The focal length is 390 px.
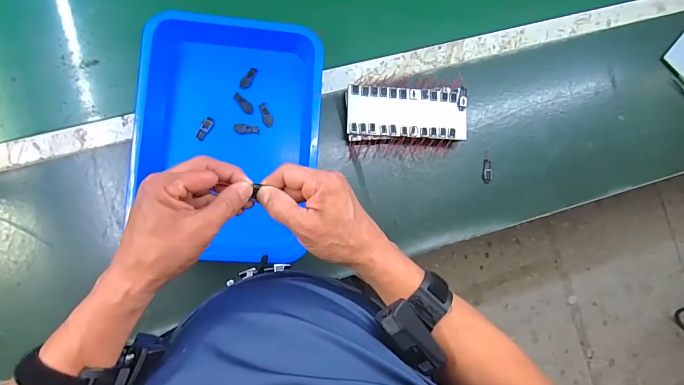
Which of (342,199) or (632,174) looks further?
(632,174)

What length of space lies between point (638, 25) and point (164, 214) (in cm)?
86.8

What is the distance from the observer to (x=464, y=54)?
0.683 m

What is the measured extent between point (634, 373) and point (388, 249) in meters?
1.652

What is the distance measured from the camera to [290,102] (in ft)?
2.069

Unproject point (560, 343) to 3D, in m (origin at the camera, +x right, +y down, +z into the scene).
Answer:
(0.821, 0.567, 1.454)

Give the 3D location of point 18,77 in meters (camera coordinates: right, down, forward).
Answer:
(-0.493, -0.176, 0.589)

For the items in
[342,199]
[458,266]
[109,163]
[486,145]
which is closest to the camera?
[342,199]

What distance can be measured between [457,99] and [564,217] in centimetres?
109.6

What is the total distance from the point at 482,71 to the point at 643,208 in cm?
125.3

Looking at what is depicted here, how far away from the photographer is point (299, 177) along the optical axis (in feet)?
1.212

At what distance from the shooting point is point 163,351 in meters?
0.352

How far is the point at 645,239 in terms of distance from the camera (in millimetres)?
1508

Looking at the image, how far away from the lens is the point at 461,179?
66.8cm

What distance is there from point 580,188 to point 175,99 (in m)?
0.707

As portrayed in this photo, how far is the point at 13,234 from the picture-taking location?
0.556 meters

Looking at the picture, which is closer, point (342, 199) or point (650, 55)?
point (342, 199)

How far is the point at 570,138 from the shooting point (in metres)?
0.693

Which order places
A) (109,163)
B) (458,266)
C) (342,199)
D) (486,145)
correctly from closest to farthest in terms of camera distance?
1. (342,199)
2. (109,163)
3. (486,145)
4. (458,266)

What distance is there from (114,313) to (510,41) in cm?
72.2

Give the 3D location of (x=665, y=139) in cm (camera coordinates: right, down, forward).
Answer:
(58.9, -9.6, 70.4)

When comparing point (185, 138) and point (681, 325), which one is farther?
point (681, 325)

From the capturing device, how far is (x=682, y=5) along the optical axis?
0.735 m
